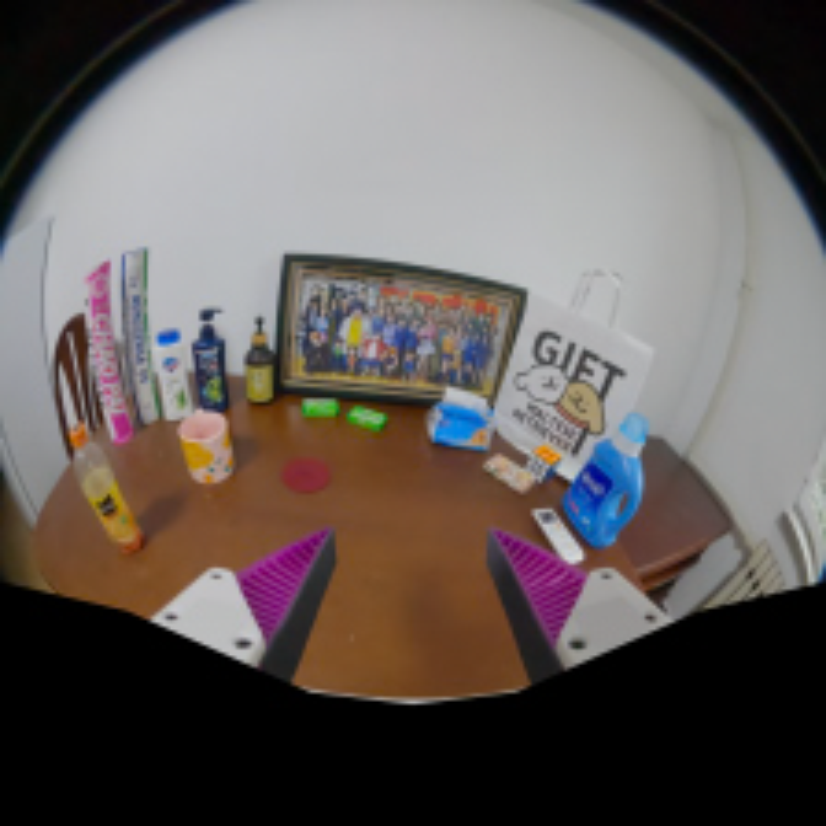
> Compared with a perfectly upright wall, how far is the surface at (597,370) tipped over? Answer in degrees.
2
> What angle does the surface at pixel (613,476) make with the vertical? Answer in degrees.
5
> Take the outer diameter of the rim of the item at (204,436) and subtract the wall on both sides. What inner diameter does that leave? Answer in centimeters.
8.7
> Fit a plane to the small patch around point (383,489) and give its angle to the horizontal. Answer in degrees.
0
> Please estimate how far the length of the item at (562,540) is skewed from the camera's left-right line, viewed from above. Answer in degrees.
71
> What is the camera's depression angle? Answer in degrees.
29
